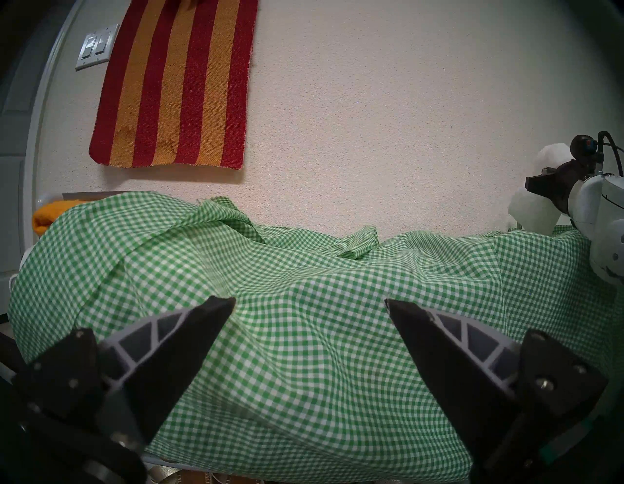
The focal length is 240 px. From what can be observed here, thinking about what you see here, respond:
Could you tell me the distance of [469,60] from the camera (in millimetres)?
507

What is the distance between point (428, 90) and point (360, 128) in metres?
0.200

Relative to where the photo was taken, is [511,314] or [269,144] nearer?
[511,314]

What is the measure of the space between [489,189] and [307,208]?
47.1cm

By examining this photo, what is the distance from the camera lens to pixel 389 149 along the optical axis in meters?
0.517

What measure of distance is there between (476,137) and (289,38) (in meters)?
0.502

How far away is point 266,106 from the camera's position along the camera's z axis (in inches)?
18.89

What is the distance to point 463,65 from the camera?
50.8cm

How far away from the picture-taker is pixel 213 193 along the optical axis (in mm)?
492

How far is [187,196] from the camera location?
48.8 cm

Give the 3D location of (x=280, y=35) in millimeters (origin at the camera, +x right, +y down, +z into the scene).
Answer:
(-65, -450, 460)

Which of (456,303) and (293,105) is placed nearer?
(456,303)

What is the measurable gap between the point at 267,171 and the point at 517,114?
0.699m

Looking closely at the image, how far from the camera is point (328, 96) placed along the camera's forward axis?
1.605 feet

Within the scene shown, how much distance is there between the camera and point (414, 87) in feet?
1.656

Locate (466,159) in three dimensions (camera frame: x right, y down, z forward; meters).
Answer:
(0.383, -0.198, 0.540)

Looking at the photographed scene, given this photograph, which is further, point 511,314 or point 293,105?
point 293,105

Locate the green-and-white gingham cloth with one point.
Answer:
(305,337)
